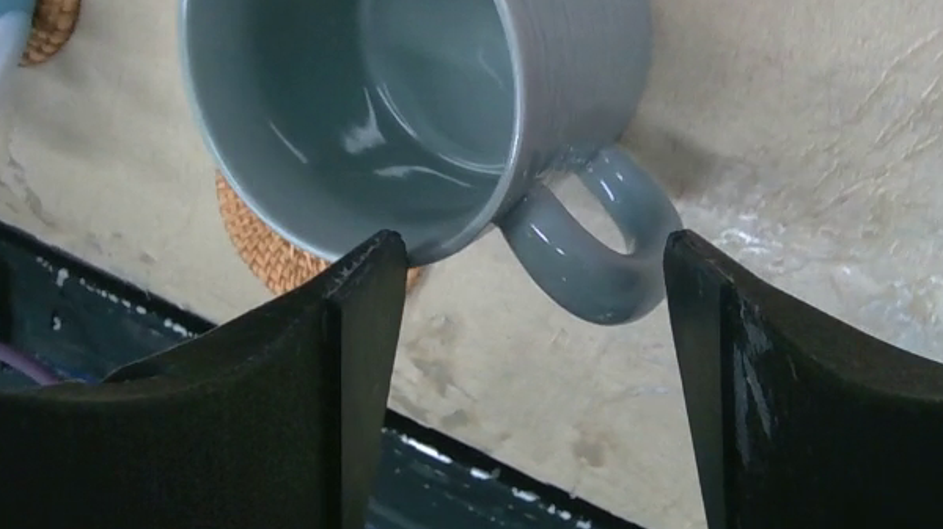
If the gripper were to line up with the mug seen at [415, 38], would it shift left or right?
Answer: left
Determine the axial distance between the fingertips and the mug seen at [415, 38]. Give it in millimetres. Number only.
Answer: 86
